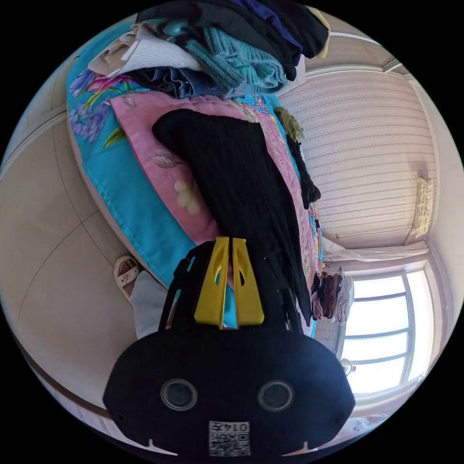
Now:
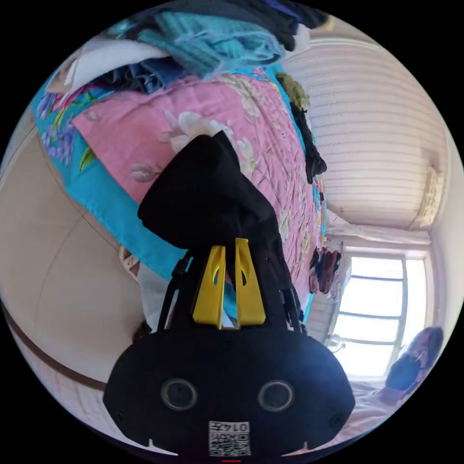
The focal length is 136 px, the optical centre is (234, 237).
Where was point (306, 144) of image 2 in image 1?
[300, 173]
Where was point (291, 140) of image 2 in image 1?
[288, 167]
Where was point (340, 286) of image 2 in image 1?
[344, 307]
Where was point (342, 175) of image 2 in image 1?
[335, 203]
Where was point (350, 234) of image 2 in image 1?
[348, 259]
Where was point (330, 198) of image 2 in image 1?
[325, 226]
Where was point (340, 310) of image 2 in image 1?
[346, 334]
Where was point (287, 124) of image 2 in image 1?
[284, 153]
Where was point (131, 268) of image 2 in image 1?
[124, 285]
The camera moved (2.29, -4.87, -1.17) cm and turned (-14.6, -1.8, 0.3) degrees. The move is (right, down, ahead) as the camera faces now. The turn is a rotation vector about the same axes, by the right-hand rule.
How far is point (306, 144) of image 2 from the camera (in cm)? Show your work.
Match in image 1: (300, 173)
Lens distortion: too large to triangulate
Depth by eye ≈ 73.0 cm
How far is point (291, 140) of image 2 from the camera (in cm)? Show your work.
Match in image 1: (288, 167)
Lens distortion: too large to triangulate
Depth by eye ≈ 47.6 cm
